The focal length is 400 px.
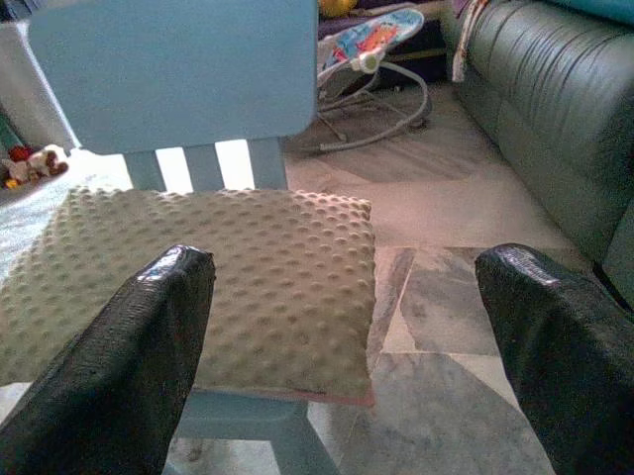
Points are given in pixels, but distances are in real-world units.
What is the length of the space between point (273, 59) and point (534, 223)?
81.1cm

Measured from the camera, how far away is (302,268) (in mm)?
385

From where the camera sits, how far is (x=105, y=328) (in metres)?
0.07

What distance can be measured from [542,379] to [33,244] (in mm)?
559

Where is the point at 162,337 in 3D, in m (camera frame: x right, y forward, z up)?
(-0.027, 0.071, -0.018)

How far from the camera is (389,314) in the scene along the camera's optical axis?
2.823 ft

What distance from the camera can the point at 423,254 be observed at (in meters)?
0.98

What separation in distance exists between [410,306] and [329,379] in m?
0.57

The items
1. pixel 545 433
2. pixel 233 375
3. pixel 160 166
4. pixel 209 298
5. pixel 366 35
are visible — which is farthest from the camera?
pixel 366 35

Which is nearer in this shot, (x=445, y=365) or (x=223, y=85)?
(x=223, y=85)

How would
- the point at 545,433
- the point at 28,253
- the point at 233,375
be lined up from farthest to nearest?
the point at 28,253 > the point at 233,375 > the point at 545,433

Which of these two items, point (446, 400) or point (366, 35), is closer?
point (446, 400)

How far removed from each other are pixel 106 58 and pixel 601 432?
1.930 feet

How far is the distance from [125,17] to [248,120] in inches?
7.19

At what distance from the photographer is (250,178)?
0.57 meters

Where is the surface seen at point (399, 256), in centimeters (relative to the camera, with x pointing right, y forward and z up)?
(19.8, 98.9, -5.7)

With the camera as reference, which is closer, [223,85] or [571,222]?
[223,85]

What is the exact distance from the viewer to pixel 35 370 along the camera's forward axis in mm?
378

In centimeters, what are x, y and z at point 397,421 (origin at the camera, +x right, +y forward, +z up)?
(13.4, 68.3, -31.7)

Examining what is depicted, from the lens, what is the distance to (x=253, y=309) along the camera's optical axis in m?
0.36

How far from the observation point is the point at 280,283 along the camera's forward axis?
14.73 inches

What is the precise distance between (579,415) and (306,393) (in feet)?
0.96

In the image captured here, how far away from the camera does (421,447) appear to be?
0.64m
